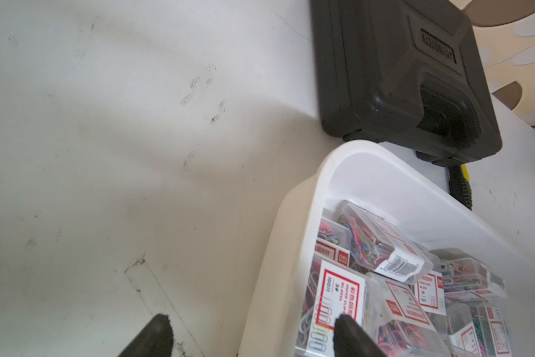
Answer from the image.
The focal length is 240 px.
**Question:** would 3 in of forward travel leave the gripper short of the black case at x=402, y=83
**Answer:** Yes.

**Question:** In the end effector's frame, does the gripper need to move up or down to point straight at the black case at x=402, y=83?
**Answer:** Up.

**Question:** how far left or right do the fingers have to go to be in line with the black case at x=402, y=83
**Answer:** 12.5 cm to the right.

